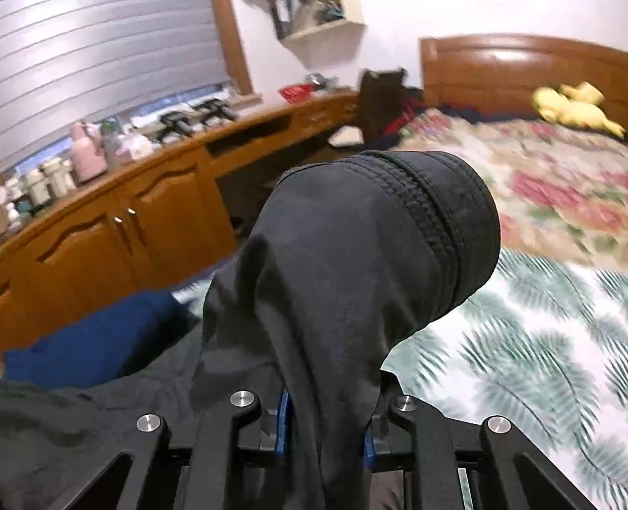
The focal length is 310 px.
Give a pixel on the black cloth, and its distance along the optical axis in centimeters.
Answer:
(360,248), 9.2 centimeters

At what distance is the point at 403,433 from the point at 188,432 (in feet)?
0.182

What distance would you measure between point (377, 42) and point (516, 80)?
90.0cm

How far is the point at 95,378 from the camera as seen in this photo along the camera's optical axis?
28.1 centimetres

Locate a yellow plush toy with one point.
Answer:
[574,107]

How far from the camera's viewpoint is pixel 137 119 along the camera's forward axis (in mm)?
1249

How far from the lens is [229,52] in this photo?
4.945 ft

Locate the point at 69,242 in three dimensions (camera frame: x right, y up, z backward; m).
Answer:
(-0.738, 0.042, -0.721)

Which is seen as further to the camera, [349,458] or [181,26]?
[181,26]

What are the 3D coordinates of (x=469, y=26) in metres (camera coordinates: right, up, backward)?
(0.864, 1.294, -1.231)

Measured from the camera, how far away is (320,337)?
3.36 inches

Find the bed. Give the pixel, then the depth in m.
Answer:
(582, 339), 0.277 m

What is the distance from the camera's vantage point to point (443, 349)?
1.126 ft

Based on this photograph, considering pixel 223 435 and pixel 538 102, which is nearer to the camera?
pixel 223 435

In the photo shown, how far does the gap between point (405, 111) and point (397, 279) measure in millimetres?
1542

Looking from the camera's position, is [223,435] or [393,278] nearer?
[223,435]

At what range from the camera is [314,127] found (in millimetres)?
1553

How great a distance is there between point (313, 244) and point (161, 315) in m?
0.327

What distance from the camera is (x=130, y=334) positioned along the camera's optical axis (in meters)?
0.326

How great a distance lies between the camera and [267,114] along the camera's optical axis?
128.3 cm
